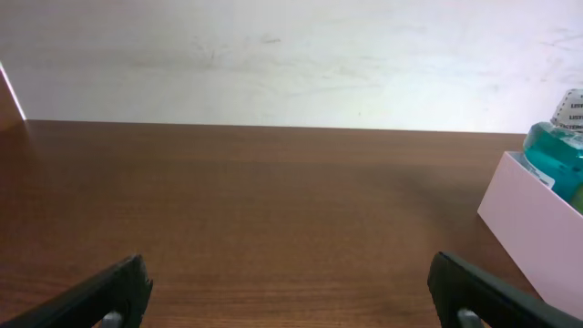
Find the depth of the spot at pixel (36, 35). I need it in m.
0.543 meters
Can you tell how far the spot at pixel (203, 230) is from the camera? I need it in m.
0.345 meters
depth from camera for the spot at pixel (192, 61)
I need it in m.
0.564 meters
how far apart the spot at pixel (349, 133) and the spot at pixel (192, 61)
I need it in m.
0.337 meters
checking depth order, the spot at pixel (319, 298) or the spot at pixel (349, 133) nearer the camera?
The spot at pixel (319, 298)
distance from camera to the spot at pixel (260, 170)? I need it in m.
0.466 meters
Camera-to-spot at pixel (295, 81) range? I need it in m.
0.581 meters
